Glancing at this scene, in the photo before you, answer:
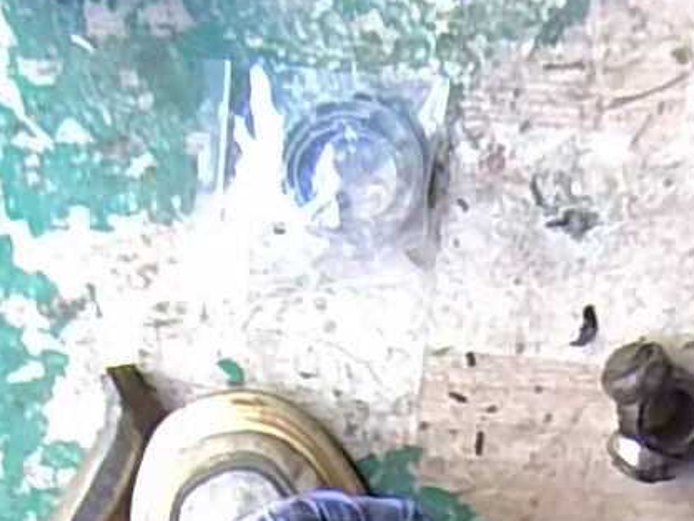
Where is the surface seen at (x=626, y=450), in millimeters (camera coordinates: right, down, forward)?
(123, 83, 468)

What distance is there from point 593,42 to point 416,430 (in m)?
0.192

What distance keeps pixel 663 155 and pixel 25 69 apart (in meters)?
0.287

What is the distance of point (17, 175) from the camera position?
49.1 cm

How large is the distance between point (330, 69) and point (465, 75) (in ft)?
0.195

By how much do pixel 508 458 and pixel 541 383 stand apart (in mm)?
39

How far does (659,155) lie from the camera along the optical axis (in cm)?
47.4

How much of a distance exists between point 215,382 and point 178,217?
0.256ft

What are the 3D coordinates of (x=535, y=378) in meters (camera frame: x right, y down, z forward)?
(0.086, 0.054, 0.490)

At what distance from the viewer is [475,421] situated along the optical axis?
49.6 cm

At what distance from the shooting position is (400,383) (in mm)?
493

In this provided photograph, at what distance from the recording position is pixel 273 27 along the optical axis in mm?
475

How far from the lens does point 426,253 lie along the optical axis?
19.05 inches

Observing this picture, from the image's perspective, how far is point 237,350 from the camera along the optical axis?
0.496 m

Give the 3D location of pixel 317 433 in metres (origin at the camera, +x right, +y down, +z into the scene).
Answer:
(-0.014, 0.078, 0.486)

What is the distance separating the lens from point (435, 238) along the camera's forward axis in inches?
18.98

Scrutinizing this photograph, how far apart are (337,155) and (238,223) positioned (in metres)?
0.053

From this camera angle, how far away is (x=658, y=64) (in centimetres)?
46.9
